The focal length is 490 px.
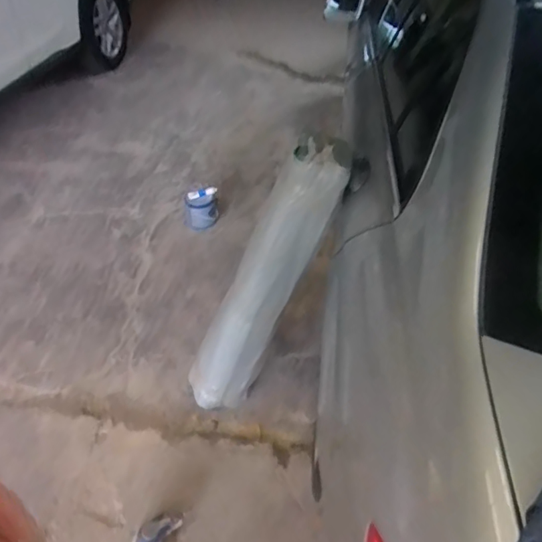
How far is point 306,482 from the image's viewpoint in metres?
1.61

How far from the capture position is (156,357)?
1.99 meters

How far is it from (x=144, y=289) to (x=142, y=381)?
22.65 inches

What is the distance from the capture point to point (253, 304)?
146.8 cm

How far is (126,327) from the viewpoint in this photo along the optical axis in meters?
2.10

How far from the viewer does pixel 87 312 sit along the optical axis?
7.251 ft

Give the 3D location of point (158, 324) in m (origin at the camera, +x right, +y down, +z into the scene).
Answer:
(-0.484, 0.230, 2.126)

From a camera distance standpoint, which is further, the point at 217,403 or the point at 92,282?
the point at 92,282

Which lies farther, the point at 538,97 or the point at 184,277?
the point at 184,277

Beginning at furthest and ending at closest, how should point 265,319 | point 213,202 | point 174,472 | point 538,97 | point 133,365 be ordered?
point 213,202, point 133,365, point 174,472, point 265,319, point 538,97

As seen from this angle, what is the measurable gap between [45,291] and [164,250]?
0.61 m

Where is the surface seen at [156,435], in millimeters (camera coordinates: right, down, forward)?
(-408, 587, 1759)

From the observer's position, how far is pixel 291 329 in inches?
86.14

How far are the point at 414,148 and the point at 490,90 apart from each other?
1.014ft

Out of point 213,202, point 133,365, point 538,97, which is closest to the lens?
point 538,97

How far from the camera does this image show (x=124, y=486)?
1.66 m

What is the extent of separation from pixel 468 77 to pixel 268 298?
771 mm

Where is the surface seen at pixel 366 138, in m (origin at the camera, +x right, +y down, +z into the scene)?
(0.392, -0.543, 2.021)

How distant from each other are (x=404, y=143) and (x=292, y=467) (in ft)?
3.59

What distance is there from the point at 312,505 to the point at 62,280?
63.77 inches

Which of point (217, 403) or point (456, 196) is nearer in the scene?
point (456, 196)

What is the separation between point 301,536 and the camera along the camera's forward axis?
57.23 inches

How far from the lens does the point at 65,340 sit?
207.1 centimetres
